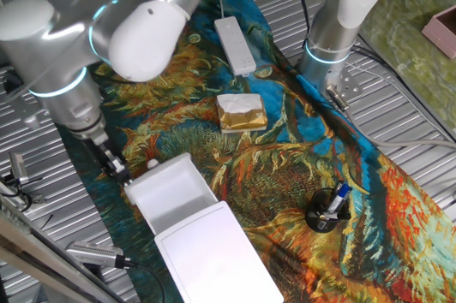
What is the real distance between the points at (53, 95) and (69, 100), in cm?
2.6
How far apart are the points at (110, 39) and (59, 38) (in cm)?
8.6
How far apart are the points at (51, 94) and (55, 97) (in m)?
0.006
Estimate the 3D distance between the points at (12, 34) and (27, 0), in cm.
5.2
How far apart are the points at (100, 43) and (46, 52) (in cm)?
8.5
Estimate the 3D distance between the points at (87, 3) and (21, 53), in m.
0.119
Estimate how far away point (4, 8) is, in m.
0.522
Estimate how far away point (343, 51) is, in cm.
104.7
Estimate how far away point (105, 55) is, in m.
0.571
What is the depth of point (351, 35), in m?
0.998
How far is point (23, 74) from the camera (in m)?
0.607
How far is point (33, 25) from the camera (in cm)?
54.9
